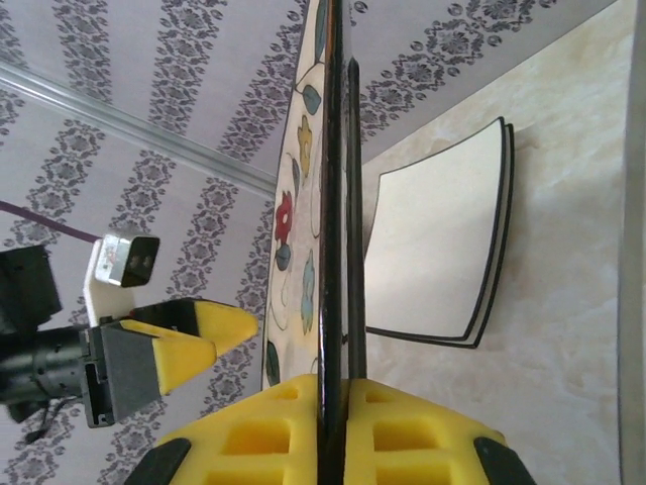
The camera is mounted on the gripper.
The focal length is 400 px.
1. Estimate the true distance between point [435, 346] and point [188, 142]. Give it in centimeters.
62.3
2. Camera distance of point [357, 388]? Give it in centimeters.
8.3
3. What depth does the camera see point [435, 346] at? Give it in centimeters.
40.1
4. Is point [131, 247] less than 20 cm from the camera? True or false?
false
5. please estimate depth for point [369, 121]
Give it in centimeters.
59.6
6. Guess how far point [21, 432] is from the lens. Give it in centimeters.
62.8
